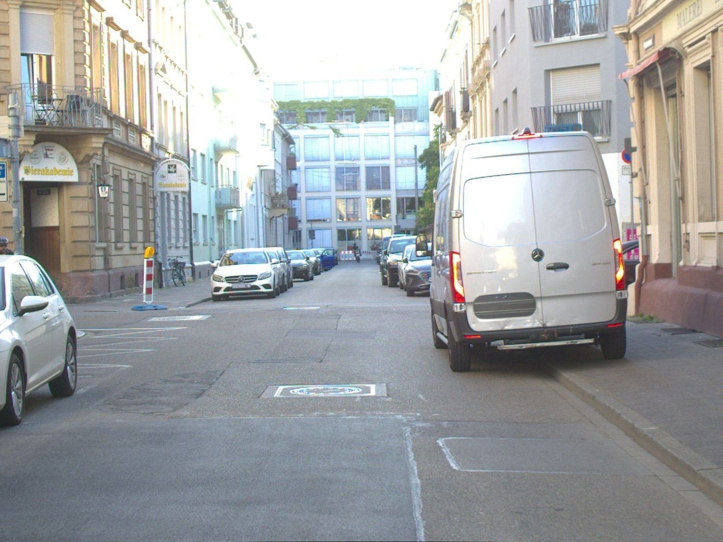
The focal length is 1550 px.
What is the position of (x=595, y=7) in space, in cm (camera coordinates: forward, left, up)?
(3960, -599, 670)

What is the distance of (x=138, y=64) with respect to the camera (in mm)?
47984

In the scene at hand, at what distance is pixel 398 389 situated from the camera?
1569cm

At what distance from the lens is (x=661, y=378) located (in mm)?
15405

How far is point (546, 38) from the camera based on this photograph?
40341mm

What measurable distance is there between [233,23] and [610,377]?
210 feet

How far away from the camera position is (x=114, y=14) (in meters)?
42.9

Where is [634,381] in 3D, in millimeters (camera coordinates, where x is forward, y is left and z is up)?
(15292, -2695, -1086)

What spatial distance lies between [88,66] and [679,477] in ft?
106

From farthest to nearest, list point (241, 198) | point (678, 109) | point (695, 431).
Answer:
point (241, 198) → point (678, 109) → point (695, 431)

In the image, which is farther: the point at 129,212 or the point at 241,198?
the point at 241,198

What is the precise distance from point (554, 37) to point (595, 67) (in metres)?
1.42

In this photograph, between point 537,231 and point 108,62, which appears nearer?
point 537,231

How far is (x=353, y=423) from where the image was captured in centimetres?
1245

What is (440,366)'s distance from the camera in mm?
18537

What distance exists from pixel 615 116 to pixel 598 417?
26.3 meters

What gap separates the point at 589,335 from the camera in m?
16.9

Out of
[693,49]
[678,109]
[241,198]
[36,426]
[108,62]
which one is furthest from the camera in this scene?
[241,198]

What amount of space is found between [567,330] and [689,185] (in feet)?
26.4

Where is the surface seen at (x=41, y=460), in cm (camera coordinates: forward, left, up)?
(1090, 225, -132)

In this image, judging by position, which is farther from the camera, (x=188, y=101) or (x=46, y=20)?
(x=188, y=101)

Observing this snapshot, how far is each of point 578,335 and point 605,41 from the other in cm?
2326

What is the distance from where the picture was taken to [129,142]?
44.5 metres
